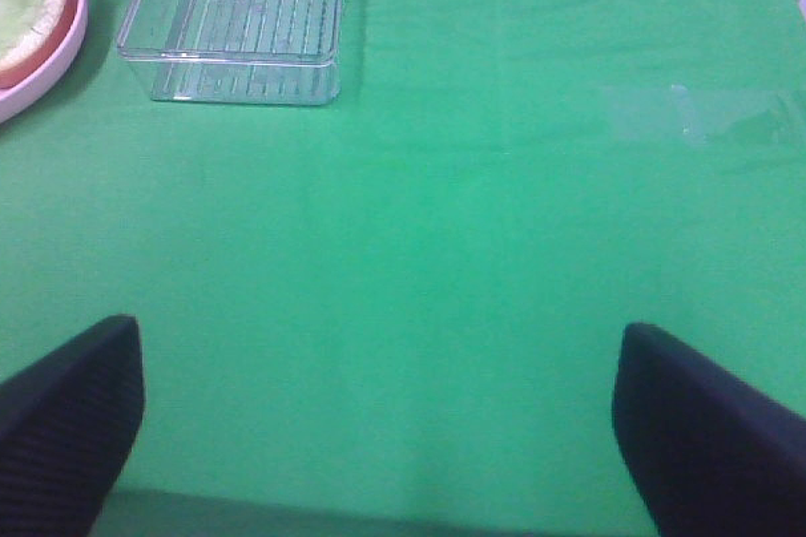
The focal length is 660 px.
(1) From where the fingers are now, what move reaches the bread? Give all three directions.
Solution: To touch the bread, the robot must shift its gripper 21.7 centimetres to the left, 0.6 centimetres up and 33.2 centimetres forward.
